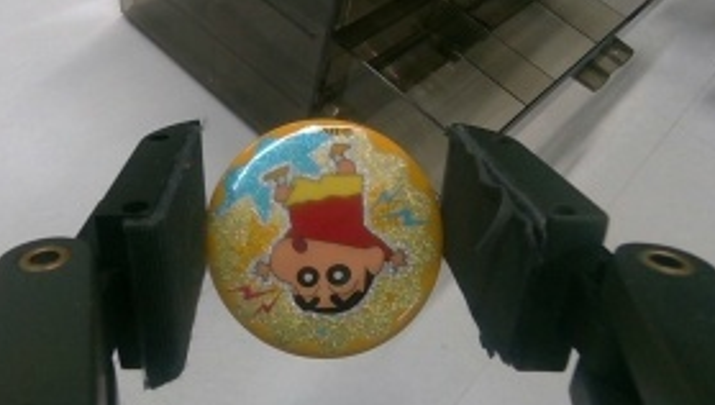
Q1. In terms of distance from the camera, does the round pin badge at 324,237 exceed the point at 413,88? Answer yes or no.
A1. No.

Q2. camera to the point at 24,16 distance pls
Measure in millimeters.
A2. 268

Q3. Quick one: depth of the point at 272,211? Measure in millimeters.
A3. 93

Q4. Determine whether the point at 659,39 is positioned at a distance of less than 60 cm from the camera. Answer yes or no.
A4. Yes.

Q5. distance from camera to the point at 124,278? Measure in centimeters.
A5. 7.7

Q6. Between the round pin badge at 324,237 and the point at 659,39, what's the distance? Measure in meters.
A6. 0.361

